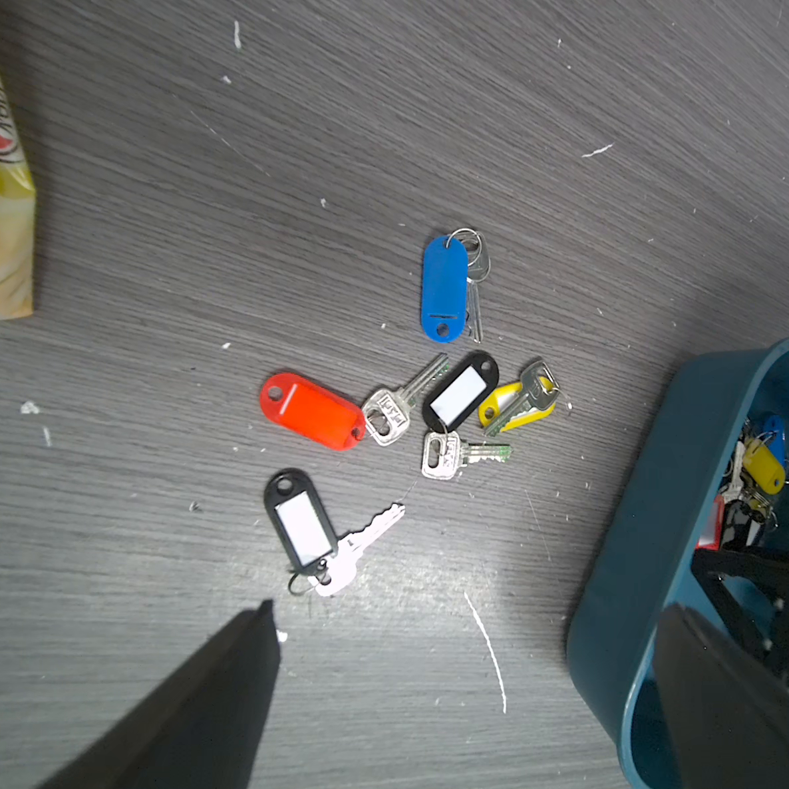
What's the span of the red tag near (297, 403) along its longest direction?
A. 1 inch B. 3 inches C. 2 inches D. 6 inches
C
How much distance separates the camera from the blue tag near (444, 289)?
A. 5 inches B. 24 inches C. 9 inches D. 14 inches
C
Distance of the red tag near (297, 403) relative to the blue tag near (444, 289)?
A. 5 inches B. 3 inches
B
